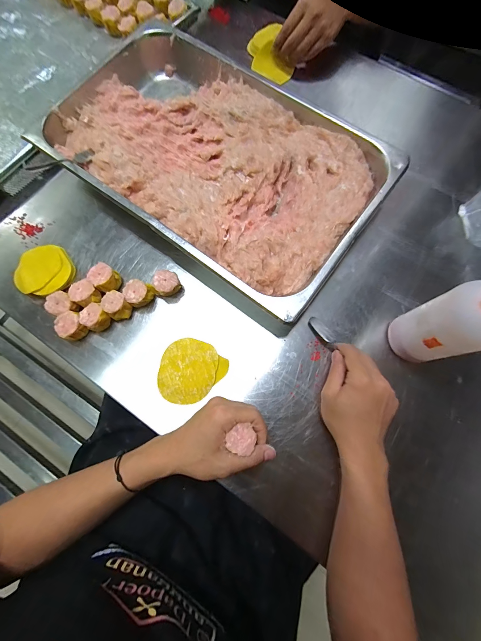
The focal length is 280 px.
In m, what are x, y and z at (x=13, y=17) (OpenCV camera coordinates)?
(-0.477, -0.637, 0.584)

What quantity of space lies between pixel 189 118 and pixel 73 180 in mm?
242

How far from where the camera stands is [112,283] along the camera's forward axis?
0.42 m

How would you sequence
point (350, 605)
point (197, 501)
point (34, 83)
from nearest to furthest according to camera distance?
point (350, 605), point (197, 501), point (34, 83)

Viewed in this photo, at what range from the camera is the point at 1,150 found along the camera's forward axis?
52.5 cm

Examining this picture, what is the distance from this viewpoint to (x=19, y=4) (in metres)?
0.60

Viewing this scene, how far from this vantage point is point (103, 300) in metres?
0.41

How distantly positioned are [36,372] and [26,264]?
29.7cm

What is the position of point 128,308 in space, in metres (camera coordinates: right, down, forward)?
(-0.169, -0.018, 0.420)

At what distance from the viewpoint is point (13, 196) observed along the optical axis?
50.4 centimetres

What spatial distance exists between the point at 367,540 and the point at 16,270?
0.61 meters

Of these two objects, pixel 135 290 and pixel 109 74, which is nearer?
pixel 135 290

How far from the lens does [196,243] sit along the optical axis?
16.33 inches

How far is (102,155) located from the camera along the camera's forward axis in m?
0.44

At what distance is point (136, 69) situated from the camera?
1.722ft

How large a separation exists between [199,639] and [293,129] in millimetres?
640

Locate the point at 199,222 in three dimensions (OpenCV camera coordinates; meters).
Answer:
(-0.060, -0.143, 0.408)

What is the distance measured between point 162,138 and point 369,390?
0.52 metres

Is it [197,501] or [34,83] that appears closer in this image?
[197,501]

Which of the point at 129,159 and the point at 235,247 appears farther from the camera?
the point at 129,159

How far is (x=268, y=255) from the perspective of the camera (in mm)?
404

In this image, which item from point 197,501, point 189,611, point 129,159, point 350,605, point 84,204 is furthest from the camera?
point 84,204

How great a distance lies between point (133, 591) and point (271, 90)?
0.68 metres
